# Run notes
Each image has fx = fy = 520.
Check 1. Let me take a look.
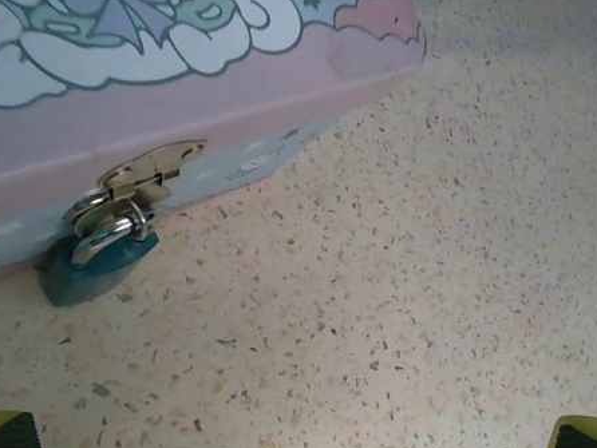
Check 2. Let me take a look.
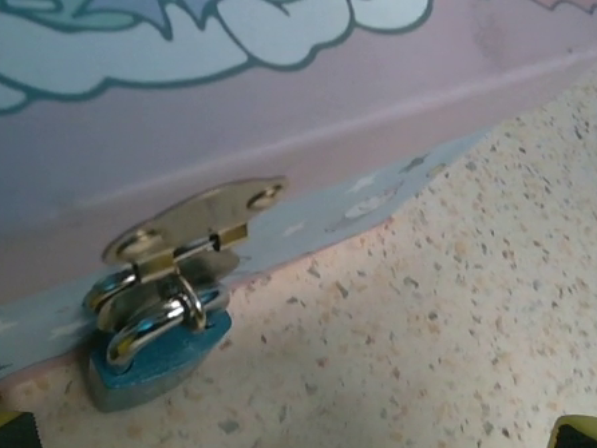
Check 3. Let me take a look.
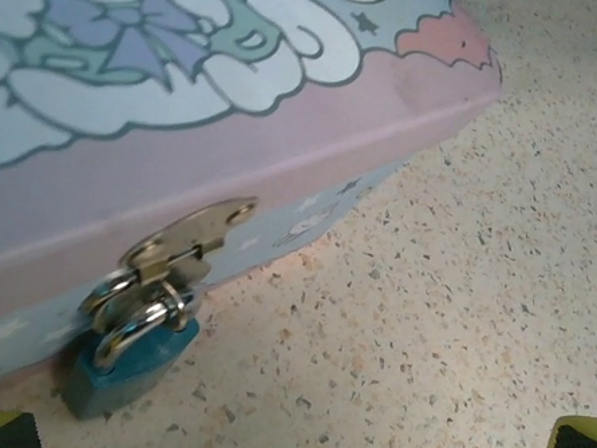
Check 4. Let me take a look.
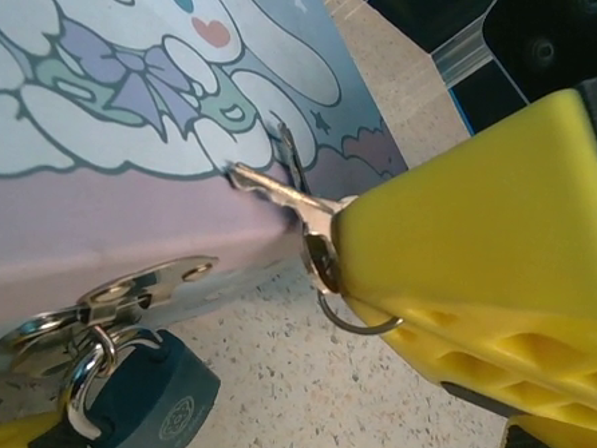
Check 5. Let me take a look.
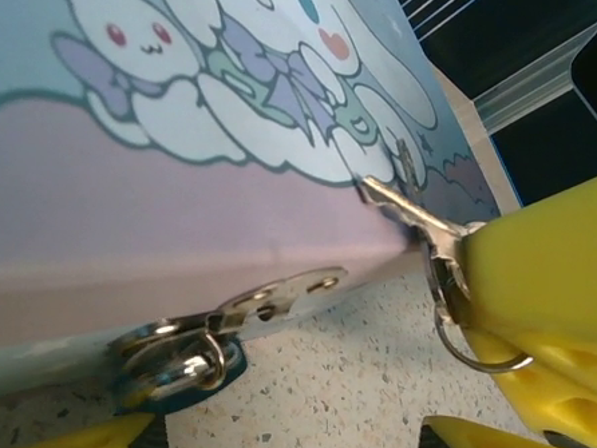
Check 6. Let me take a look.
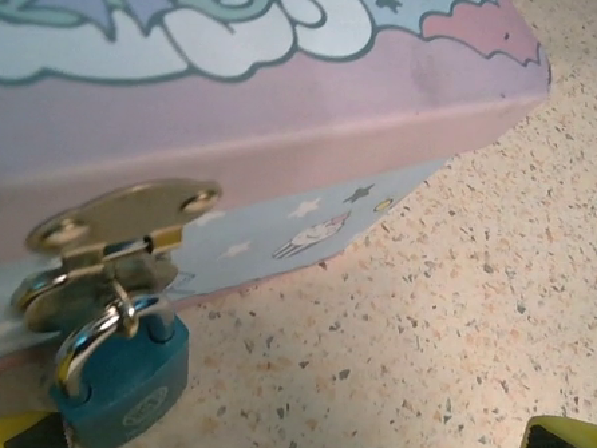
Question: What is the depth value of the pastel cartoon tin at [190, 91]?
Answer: about 2 inches

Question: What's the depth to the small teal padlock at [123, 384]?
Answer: about 3 inches

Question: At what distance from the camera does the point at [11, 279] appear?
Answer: about 3 inches

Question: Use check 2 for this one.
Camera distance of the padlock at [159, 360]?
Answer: about 4 inches

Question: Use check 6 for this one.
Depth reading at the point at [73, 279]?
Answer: about 3 inches

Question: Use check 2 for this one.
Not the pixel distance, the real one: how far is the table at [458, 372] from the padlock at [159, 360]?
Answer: about 3 inches

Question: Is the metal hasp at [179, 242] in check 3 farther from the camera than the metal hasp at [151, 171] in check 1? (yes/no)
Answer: no

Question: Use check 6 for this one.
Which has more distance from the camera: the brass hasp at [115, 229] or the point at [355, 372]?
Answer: the point at [355, 372]

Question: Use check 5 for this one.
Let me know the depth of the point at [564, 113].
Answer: about 25 inches

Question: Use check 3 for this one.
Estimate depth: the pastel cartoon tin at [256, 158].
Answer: about 3 inches

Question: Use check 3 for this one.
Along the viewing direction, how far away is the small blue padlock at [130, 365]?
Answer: about 4 inches

